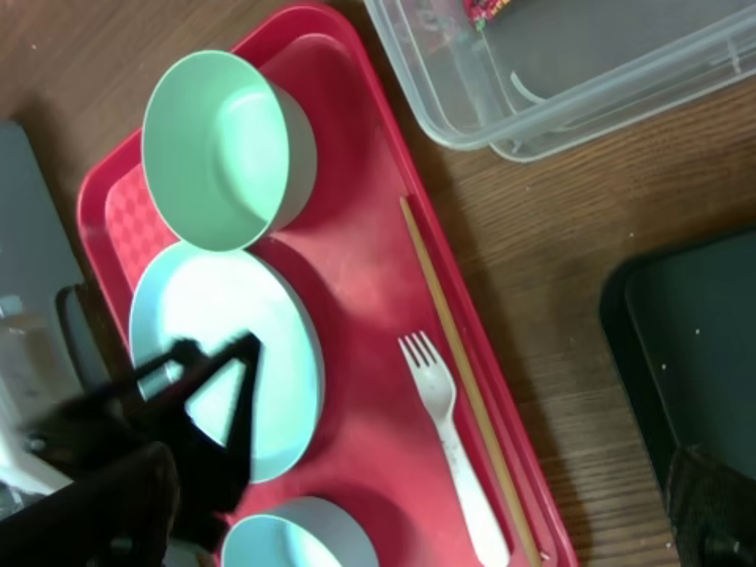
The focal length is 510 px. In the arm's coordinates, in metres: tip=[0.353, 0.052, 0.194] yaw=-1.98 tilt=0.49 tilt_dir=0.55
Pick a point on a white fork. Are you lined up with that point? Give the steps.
White fork: pixel (433, 380)
Going straight down, the gripper lands at: (572, 292)
Error right in the image ≈ -0.078 m
Error up in the image ≈ -0.059 m
Image right, in the arm's axes = (cos(yaw), sin(yaw)) = (cos(-1.98), sin(-1.98)) = (-0.398, -0.917)
Image up, in the arm's axes = (-sin(yaw), cos(yaw)) = (0.917, -0.398)
Move = error right × image right + error up × image up = -0.078 × (-0.398, -0.917) + (-0.059) × (0.917, -0.398) = (-0.023, 0.095) m
Goal = tip + move = (0.353, 0.052) + (-0.023, 0.095) = (0.330, 0.147) m
Distance to move = √((-0.023)² + 0.095²) = 0.098 m
Lined up (within 0.02 m)? 0.098 ≥ 0.02, so no
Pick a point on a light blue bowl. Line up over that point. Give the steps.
Light blue bowl: pixel (210, 296)
Going straight down, the gripper lands at: (572, 292)
Error right in the image ≈ -0.262 m
Error up in the image ≈ -0.022 m
Image right, in the arm's axes = (cos(yaw), sin(yaw)) = (cos(-1.98), sin(-1.98)) = (-0.398, -0.917)
Image up, in the arm's axes = (-sin(yaw), cos(yaw)) = (0.917, -0.398)
Move = error right × image right + error up × image up = -0.262 × (-0.398, -0.917) + (-0.022) × (0.917, -0.398) = (0.084, 0.249) m
Goal = tip + move = (0.353, 0.052) + (0.084, 0.249) = (0.437, 0.301) m
Distance to move = √(0.084² + 0.249²) = 0.263 m
Lined up before the move (within 0.02 m)? 0.263 ≥ 0.02, so no
